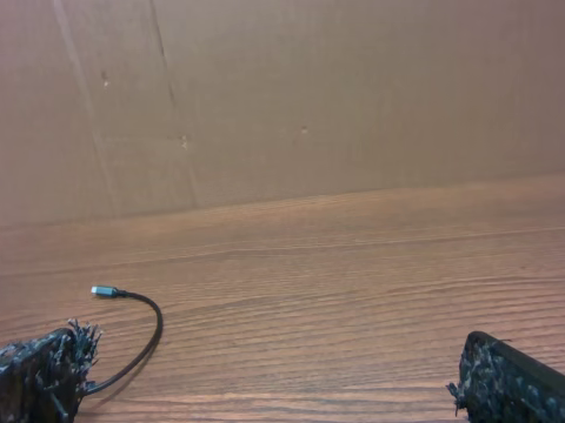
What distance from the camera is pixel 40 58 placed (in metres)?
0.559

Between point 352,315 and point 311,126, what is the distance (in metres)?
0.319

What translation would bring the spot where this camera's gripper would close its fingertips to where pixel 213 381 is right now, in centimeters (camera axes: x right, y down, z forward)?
(-5.6, 10.8, 22.3)

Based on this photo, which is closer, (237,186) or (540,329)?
(540,329)

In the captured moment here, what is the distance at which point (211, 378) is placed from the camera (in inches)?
12.63

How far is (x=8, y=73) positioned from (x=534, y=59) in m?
0.772

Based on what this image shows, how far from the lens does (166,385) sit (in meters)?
0.319

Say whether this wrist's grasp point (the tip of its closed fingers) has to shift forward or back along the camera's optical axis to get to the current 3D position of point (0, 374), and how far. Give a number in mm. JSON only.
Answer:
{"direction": "back", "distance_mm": 29}

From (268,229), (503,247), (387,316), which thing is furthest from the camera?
(268,229)

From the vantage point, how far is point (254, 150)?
1.997ft

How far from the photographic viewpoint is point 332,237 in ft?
1.656

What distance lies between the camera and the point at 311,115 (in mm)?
581

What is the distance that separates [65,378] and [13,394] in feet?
0.054

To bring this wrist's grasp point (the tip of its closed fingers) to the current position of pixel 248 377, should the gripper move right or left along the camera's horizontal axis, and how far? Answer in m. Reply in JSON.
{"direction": "left", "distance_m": 0.026}

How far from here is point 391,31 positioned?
1.723 feet

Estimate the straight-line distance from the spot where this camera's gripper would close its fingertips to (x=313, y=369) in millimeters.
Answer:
243

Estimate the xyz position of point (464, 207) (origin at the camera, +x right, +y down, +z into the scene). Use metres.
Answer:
(0.253, -0.006, 0.532)

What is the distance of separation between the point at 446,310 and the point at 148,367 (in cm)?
27.8

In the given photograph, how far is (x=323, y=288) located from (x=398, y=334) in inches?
3.82

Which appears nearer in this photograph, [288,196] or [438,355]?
[438,355]

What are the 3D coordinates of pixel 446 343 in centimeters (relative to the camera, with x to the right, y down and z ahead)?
(13.9, 11.2, 32.4)

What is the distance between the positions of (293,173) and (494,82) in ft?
1.054

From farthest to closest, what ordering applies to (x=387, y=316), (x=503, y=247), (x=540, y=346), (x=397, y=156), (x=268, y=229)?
(x=397, y=156) → (x=268, y=229) → (x=503, y=247) → (x=387, y=316) → (x=540, y=346)

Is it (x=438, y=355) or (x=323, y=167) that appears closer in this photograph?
(x=438, y=355)

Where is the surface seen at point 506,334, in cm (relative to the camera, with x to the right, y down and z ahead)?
(18.9, 10.4, 32.3)

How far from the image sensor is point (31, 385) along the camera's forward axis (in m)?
0.072

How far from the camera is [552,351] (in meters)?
0.302
